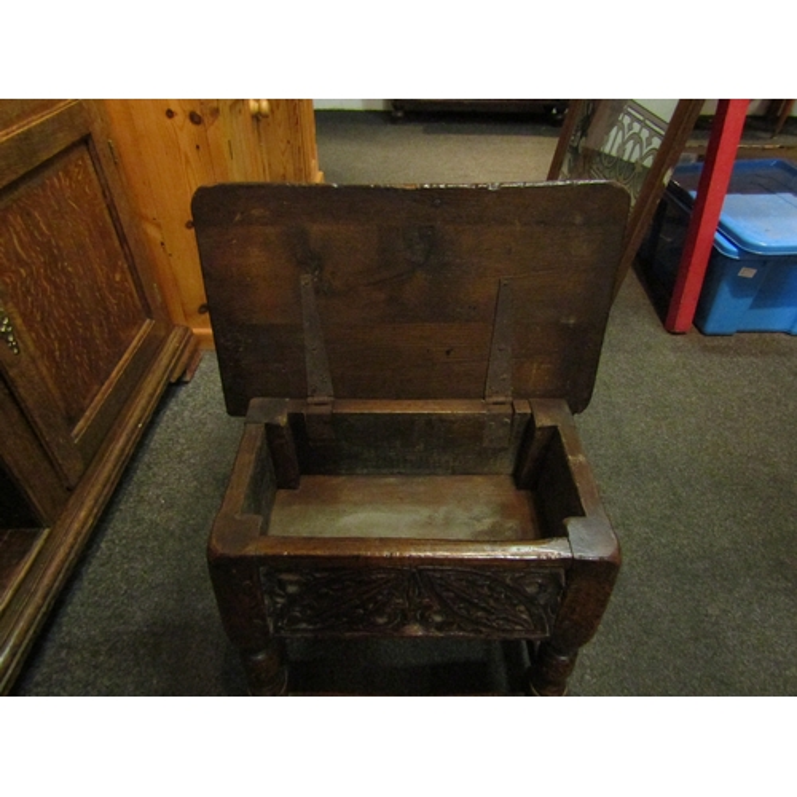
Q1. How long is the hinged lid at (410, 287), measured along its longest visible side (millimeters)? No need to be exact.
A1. The length of the hinged lid at (410, 287) is about 415 mm.

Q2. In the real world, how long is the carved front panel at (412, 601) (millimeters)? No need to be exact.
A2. At its longest, the carved front panel at (412, 601) measures roughly 269 mm.

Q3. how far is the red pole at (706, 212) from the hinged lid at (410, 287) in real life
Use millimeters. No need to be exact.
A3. As the crow flies, the hinged lid at (410, 287) to the red pole at (706, 212) is 840 mm.

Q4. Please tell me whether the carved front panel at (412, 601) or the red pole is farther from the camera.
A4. Ranking the carved front panel at (412, 601) and the red pole by depth, the farther comes out as the red pole.

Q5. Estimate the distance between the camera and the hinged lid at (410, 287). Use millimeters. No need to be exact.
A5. Measured from the camera, the hinged lid at (410, 287) is 713 mm away.

